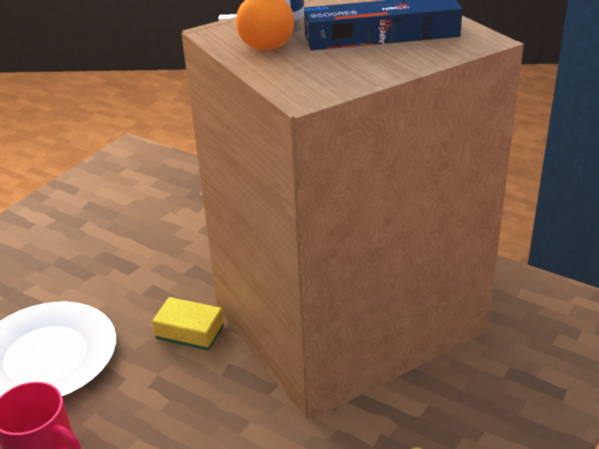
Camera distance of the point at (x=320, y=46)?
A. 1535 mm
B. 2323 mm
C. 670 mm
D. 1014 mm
D.
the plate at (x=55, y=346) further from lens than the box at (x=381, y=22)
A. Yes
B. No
A.
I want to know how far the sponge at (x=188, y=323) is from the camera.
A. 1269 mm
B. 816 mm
A.
